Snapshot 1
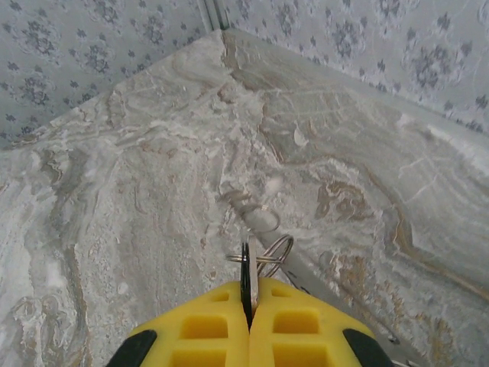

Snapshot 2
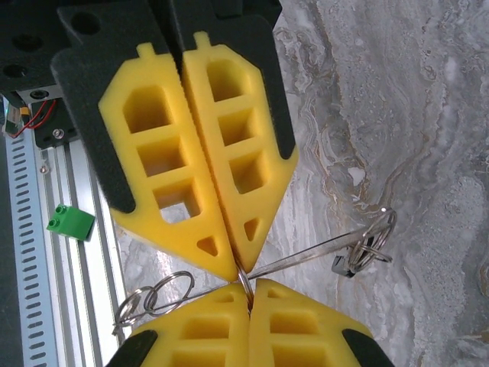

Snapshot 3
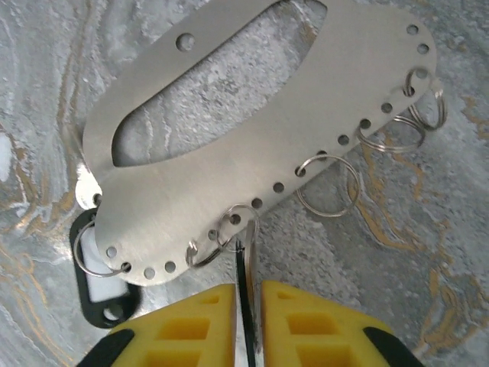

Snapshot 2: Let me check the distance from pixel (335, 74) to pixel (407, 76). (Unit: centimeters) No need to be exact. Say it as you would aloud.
nine centimetres

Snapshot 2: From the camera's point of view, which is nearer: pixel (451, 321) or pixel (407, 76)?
pixel (451, 321)

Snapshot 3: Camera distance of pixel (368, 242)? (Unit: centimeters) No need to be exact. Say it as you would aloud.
eleven centimetres

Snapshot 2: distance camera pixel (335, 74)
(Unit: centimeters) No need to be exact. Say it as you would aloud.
thirty-eight centimetres

